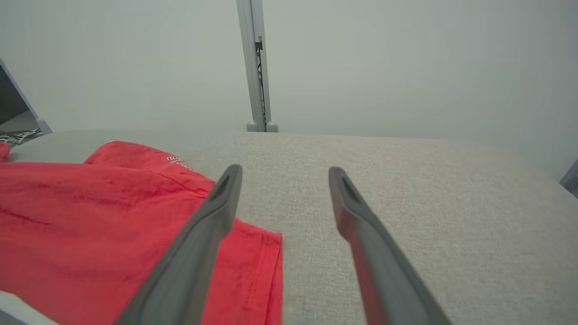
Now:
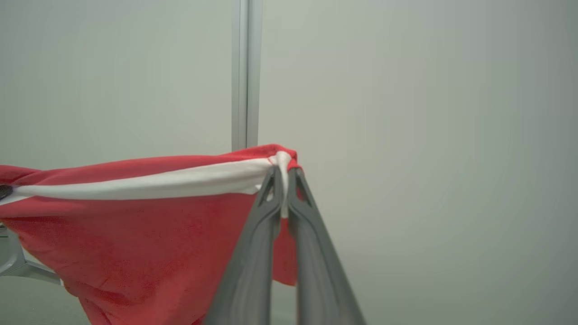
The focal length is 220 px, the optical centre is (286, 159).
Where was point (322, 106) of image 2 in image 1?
out of view
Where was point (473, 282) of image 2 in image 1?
[477, 94]
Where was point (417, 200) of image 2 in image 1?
[433, 10]
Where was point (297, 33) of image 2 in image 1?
out of view
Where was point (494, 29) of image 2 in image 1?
out of view
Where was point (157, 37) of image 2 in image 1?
out of view
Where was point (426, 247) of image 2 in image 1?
[437, 62]
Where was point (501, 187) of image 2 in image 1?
out of view
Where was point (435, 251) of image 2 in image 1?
[446, 65]
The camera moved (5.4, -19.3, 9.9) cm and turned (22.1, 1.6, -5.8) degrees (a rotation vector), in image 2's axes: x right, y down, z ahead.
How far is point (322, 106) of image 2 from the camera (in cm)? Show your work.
Same point in image 1: out of view, so can't triangulate
Depth by eye ≈ 48.3 cm
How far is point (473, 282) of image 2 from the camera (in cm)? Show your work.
Same point in image 1: (477, 94)
Lens distortion: too large to triangulate
Depth by eye ≈ 50.5 cm
